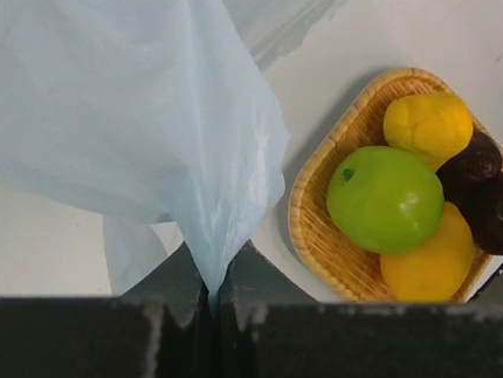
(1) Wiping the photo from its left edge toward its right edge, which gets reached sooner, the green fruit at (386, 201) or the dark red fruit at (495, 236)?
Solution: the green fruit
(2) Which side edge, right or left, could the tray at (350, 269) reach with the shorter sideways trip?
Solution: right
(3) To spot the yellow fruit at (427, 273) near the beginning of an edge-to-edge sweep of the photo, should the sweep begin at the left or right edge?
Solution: right
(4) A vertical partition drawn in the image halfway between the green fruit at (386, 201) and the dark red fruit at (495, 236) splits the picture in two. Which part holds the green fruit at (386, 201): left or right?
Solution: left
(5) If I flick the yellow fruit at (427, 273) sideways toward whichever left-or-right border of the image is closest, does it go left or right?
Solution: right
